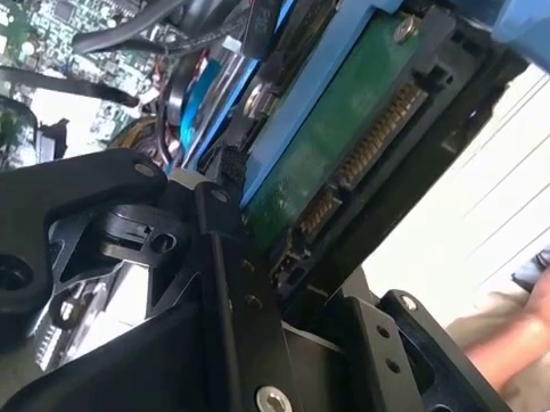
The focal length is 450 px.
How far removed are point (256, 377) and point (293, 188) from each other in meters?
0.058

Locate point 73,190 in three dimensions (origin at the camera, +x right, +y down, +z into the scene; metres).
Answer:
(-0.039, -0.003, 0.085)

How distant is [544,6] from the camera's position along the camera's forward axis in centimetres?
7.4

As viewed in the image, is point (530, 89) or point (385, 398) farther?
point (530, 89)

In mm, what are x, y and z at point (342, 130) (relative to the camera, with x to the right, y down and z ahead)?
(16, -18, 107)

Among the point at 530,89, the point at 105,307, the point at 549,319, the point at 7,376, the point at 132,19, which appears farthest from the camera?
the point at 549,319

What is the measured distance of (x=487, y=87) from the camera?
0.276 ft

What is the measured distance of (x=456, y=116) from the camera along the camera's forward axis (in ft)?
0.287

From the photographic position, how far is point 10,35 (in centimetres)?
30.4

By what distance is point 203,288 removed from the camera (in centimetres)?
8.5

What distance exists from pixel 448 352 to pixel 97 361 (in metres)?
0.078

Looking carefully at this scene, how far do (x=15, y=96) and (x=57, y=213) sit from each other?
0.999ft

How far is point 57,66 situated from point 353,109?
0.286m

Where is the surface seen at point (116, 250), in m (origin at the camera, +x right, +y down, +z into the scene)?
(-0.036, 0.010, 0.099)

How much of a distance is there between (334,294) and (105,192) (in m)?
0.058

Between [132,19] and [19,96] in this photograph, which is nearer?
[132,19]

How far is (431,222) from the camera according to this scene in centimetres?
43.2

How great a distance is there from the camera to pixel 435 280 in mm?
474

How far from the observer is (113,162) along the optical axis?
0.100 meters

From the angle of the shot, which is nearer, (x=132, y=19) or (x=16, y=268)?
(x=16, y=268)

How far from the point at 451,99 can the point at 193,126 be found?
0.180 metres

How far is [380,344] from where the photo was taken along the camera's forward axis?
0.091m

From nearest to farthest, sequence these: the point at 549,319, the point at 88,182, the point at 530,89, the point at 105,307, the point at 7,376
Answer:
1. the point at 7,376
2. the point at 88,182
3. the point at 105,307
4. the point at 530,89
5. the point at 549,319
